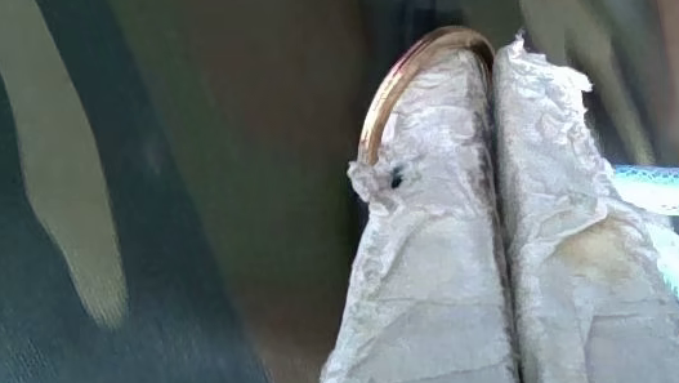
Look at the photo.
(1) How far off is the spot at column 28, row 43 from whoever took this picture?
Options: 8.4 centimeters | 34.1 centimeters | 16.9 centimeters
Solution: 16.9 centimeters
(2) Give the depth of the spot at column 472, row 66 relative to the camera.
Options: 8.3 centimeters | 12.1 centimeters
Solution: 12.1 centimeters
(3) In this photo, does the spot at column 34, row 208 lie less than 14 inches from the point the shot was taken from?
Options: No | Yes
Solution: Yes
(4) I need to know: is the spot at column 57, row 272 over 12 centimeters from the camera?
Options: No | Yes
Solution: Yes
